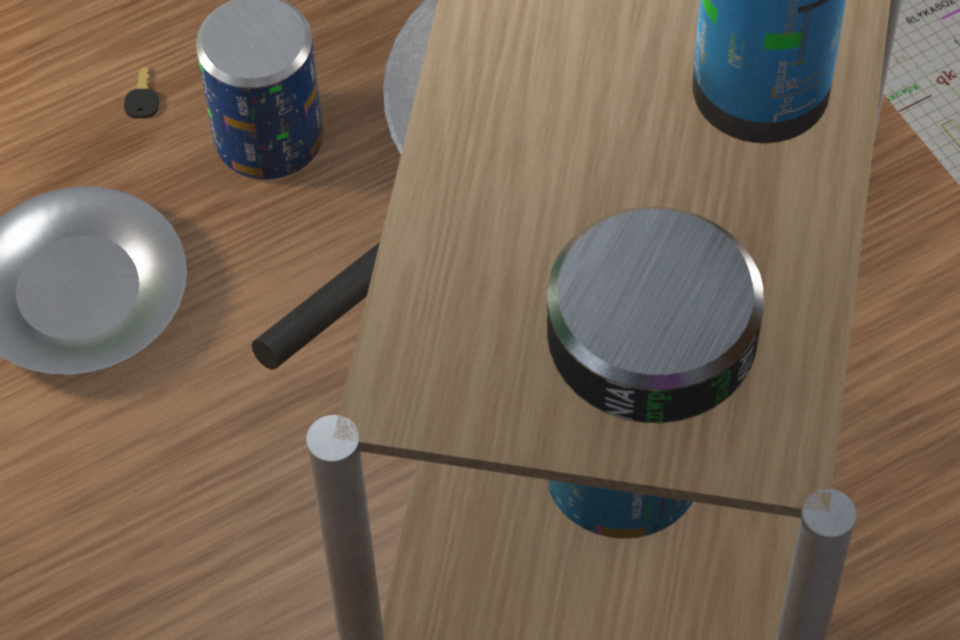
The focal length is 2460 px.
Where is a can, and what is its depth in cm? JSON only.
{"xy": [654, 314], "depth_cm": 95.8}
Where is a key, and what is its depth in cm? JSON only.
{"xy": [141, 99], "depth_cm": 167.6}
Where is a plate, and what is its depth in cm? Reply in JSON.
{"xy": [85, 279], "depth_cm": 159.9}
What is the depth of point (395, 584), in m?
1.21
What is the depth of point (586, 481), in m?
0.96
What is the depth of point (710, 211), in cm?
102.5
